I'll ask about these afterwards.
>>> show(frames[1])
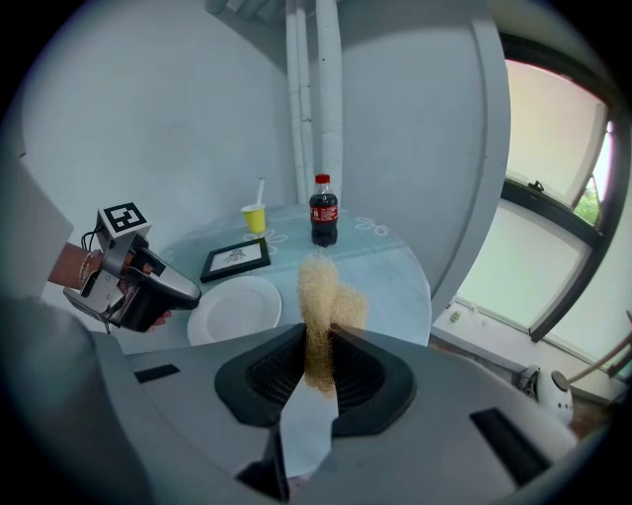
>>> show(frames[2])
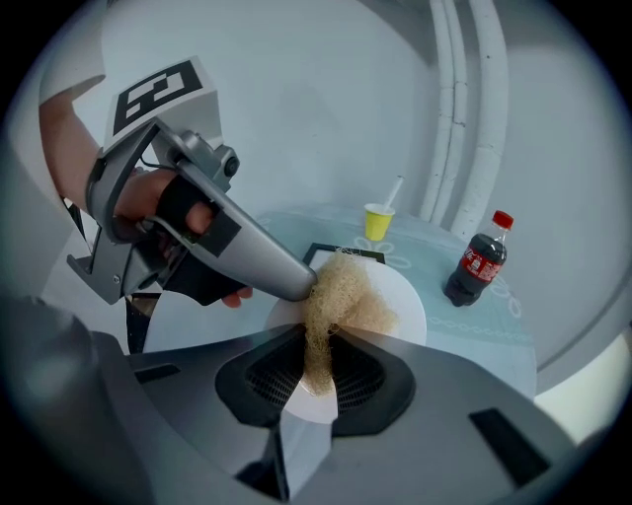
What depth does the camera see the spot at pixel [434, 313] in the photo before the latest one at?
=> 27.7 inches
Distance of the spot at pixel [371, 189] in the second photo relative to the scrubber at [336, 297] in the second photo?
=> 31.4 inches
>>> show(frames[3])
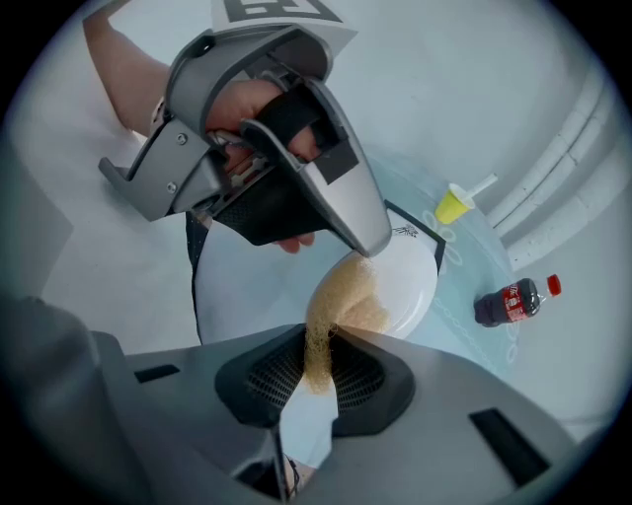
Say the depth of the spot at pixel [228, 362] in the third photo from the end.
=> 2.0 inches
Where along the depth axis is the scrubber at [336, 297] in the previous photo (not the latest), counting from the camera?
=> 4.3 inches
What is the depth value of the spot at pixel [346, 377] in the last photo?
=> 2.5 inches
